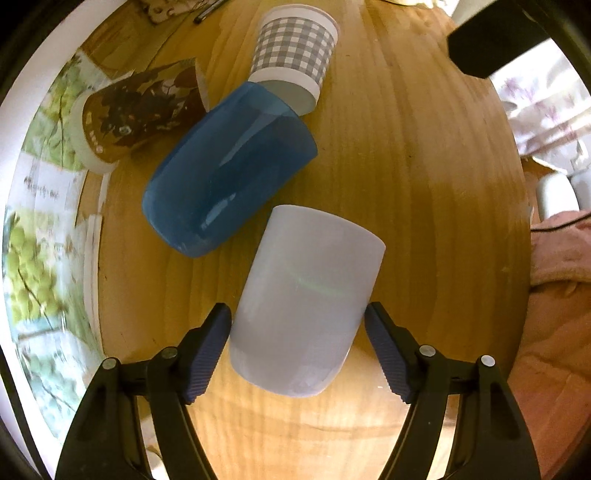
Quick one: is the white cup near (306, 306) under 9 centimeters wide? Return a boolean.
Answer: true
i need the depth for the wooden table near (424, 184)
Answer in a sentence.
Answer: The depth is 15.4 centimeters.
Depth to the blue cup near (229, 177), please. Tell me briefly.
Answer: Maybe 11.0 centimeters.
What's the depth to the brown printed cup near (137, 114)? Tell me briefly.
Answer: About 11.7 centimeters.
